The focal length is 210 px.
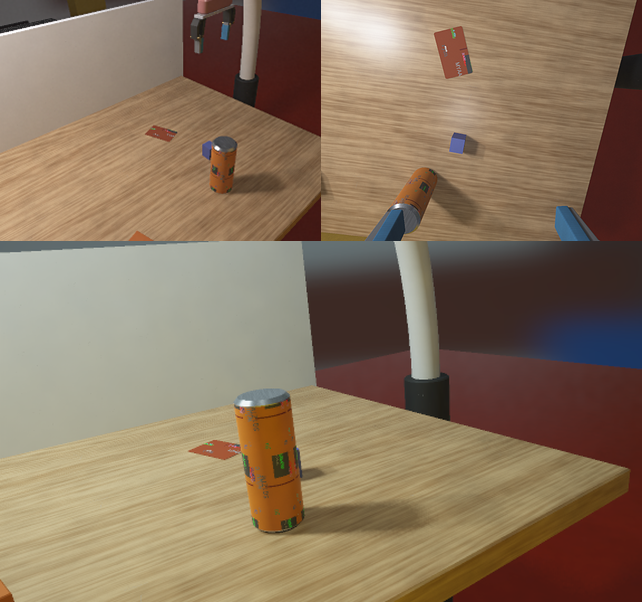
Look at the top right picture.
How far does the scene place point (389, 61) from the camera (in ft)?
1.277

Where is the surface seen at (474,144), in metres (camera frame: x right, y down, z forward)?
(-0.014, 0.048, 0.423)

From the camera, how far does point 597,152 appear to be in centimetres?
134.0

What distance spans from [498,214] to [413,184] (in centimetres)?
20.8

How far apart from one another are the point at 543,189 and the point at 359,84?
1.419 ft

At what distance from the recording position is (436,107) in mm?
407

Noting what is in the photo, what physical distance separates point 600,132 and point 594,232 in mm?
1414

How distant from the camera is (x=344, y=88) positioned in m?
0.399

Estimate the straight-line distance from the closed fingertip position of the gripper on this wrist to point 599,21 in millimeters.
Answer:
408

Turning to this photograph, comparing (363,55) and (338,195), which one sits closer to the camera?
(363,55)

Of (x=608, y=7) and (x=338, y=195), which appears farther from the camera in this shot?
(x=338, y=195)

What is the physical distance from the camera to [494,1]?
0.369 m

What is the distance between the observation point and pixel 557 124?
1.365 feet

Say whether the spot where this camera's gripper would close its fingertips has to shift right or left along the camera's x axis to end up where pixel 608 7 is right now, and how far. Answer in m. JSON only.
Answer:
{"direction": "right", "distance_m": 0.230}

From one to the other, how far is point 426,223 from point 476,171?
0.168 metres

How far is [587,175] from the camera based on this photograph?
0.439 metres

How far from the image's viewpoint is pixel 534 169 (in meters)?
0.436

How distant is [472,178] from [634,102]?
130.0 centimetres

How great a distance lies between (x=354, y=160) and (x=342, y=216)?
0.460 feet

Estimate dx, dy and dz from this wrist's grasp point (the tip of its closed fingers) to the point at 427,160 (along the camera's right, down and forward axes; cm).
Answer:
(-11.3, 1.9, 29.6)

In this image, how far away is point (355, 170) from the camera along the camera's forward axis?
43.4 centimetres

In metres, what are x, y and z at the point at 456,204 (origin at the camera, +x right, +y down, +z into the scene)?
(-0.054, 0.184, 0.451)

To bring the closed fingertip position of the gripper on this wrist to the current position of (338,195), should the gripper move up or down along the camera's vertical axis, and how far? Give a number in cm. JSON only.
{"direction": "down", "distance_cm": 9.9}

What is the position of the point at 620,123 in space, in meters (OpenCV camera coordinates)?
(0.877, 0.021, 1.302)
